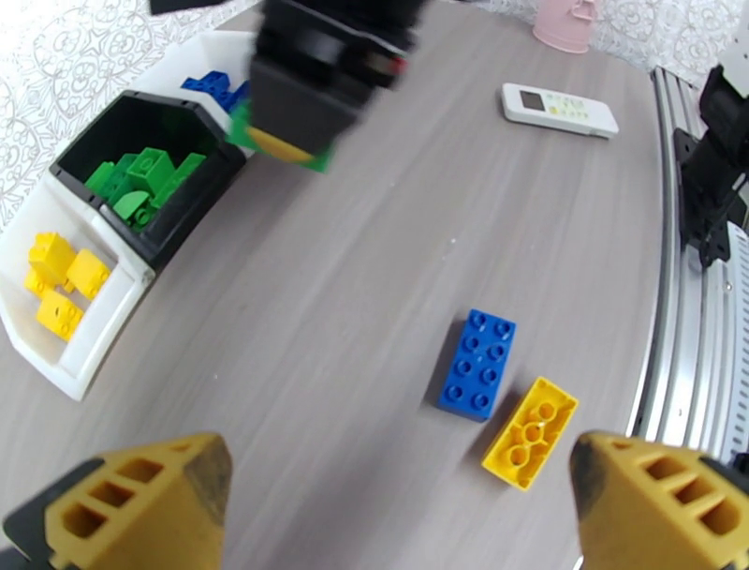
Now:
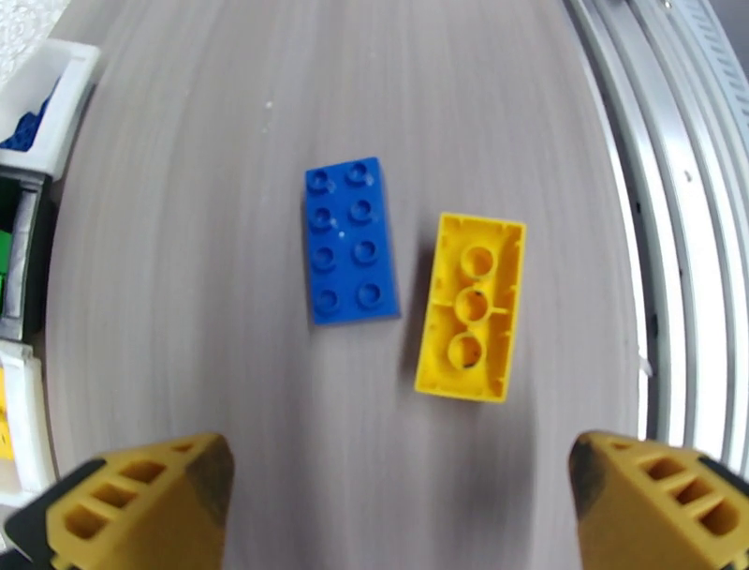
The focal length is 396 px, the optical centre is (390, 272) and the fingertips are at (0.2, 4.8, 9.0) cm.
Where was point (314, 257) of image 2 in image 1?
[458, 364]
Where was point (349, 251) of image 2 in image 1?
[480, 371]
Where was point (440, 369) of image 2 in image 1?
[497, 459]
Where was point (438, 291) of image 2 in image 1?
[517, 417]
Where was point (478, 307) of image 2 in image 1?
[534, 435]
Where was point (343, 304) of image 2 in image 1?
[463, 399]
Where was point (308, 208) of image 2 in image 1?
[467, 333]
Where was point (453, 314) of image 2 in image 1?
[519, 433]
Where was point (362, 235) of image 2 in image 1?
[492, 366]
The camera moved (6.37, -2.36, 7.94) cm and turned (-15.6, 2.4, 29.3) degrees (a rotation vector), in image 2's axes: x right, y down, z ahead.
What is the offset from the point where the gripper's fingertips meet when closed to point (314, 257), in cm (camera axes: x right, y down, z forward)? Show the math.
Same point in image 1: (458, 364)
Lens distortion: small
Without the rotation = (458, 364) rotated by (15.6, -2.4, -29.3) degrees = (450, 219)
Disparity in x = 450 - 314 = 136 px
Pixels from centre = 450 - 390 = 60 px
Depth = (focal length · move right - pixels from centre · move ahead) / disparity = (396 · 6.37 - 60 · 7.94) / 136 = (2522.52 - 476.4) / 136 = 2046.12 / 136 = 15.0 cm
Right of the camera = (x - centre x) · depth / focal length = (314 - 390) · 15.0 / 396 = -2.9 cm
Down from the camera = (y - centre y) · depth / focal length = (257 - 272) · 15.0 / 396 = -0.6 cm
From the fingertips = (right, down, depth) - fingertips = (-2.9, -0.6, 15.0) - (0.2, 4.8, 9.0) = (-3.1, -5.4, 6.0) cm
Between the fingers? no
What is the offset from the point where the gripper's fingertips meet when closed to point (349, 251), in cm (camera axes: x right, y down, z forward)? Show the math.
Same point in image 1: (480, 371)
Lens distortion: small
Without the rotation = (480, 371) rotated by (15.6, -2.4, -29.3) degrees = (471, 214)
Disparity in x = 471 - 349 = 122 px
Pixels from centre = 471 - 390 = 81 px
Depth = (focal length · move right - pixels from centre · move ahead) / disparity = (396 · 6.37 - 81 · 7.94) / 122 = (2522.52 - 643.14) / 122 = 1879.38 / 122 = 15.4 cm
Right of the camera = (x - centre x) · depth / focal length = (349 - 390) · 15.4 / 396 = -1.6 cm
Down from the camera = (y - centre y) · depth / focal length = (251 - 272) · 15.4 / 396 = -0.8 cm
From the fingertips = (right, down, depth) - fingertips = (-1.6, -0.8, 15.4) - (0.2, 4.8, 9.0) = (-1.8, -5.6, 6.4) cm
Between the fingers? no
